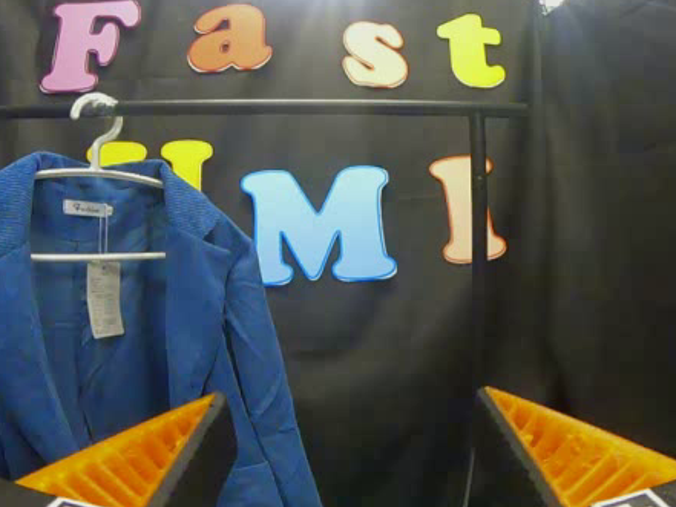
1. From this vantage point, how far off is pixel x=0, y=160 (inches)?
41.3
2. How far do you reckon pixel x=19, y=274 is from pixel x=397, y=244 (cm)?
88.4
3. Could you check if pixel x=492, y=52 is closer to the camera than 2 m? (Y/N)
Y
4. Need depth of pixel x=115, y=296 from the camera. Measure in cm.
50.4
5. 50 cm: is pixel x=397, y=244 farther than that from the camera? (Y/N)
Y
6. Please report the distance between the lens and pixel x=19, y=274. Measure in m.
0.370
